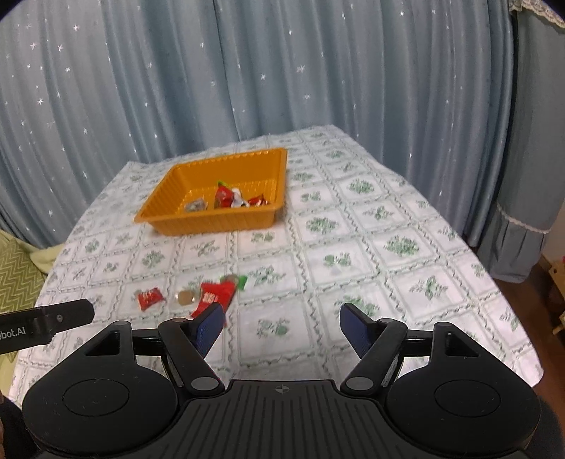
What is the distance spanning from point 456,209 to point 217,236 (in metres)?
1.303

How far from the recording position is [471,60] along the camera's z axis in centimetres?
69.7

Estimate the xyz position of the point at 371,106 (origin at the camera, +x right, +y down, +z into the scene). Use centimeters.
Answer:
(34.7, -53.1, 88.0)

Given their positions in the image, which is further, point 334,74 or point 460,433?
point 334,74

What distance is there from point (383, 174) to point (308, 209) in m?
0.192

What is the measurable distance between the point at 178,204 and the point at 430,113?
1050 mm

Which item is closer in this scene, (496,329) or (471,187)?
(496,329)

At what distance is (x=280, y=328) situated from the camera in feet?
0.975

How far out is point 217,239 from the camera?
447 mm

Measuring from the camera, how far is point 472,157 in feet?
3.211

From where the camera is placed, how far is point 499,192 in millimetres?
975

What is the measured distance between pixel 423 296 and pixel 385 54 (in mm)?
905

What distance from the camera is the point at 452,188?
1.134m

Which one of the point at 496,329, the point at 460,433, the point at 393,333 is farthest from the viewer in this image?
the point at 496,329

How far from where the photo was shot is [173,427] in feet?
0.132

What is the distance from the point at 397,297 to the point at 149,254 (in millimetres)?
415

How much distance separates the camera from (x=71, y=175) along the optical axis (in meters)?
0.791

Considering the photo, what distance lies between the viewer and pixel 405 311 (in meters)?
0.280

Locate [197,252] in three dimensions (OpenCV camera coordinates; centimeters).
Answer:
(-14.1, 1.3, 42.8)

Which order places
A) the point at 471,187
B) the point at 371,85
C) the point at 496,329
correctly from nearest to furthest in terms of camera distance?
1. the point at 496,329
2. the point at 371,85
3. the point at 471,187

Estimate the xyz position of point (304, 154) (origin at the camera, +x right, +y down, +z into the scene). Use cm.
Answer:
(5.9, -23.1, 65.3)

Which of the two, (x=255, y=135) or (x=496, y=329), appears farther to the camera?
(x=255, y=135)

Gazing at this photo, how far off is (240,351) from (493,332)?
30.2 cm
